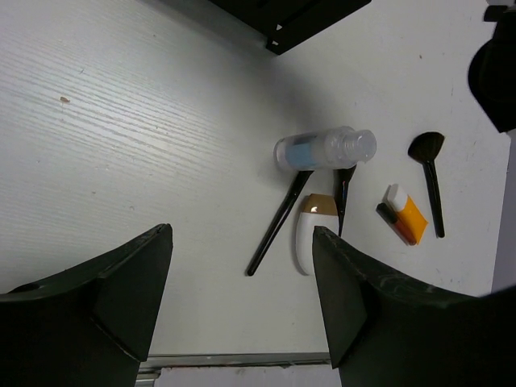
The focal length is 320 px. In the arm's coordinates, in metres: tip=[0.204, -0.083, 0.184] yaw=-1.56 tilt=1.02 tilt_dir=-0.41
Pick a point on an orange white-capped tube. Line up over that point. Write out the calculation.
Orange white-capped tube: at (401, 203)
Going straight down, the gripper lands at: (143, 215)
Gap right in the picture ≈ 0.370 m
Gap up in the picture ≈ 0.010 m
Picture right, in the arm's axes = (cos(yaw), sin(yaw)) = (cos(-1.56), sin(-1.56)) = (0.011, -1.000)
Picture up, in the arm's axes = (-sin(yaw), cos(yaw)) = (1.000, 0.011)
Move = gap right · picture right + gap up · picture up = 0.370 · (0.011, -1.000) + 0.010 · (1.000, 0.011) = (0.014, -0.370) m
Goal = tip + move = (0.204, -0.083) + (0.014, -0.370) = (0.218, -0.453) m
Length of the move = √(0.014² + (-0.370)²) = 0.370 m
Lined up before moving (within 0.02 m)? 0.370 ≥ 0.02, so no
